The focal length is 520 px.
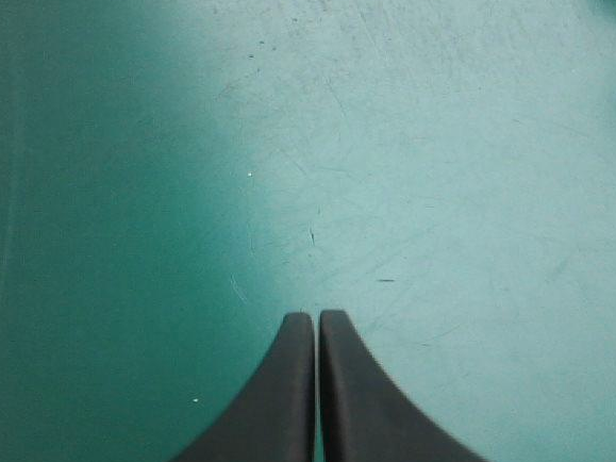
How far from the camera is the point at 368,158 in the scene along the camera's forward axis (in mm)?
335

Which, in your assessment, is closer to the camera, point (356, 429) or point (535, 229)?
point (356, 429)

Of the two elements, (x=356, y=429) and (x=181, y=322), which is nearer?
(x=356, y=429)

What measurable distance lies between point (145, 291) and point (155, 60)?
164 millimetres

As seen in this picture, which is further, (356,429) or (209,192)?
(209,192)

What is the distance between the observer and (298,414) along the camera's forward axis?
0.255ft

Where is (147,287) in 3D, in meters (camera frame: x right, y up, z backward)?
(-0.096, -0.034, -0.317)

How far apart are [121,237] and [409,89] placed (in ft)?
0.684

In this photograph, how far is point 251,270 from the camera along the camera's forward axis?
31.6 cm

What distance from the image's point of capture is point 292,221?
32.5cm

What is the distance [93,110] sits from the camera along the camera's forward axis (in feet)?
1.174

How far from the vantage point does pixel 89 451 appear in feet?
0.956

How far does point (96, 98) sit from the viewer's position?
36.1cm

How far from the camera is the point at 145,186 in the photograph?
0.338 m

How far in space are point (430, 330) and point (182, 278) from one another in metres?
0.148

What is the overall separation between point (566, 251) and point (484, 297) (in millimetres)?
56

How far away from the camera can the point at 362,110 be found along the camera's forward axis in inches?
13.62

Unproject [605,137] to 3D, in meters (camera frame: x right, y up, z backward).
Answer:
(0.186, 0.058, -0.329)

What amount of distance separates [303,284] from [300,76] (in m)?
0.145

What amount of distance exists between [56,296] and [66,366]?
42 millimetres

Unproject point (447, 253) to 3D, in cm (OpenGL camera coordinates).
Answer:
(8.3, -1.4, -31.3)
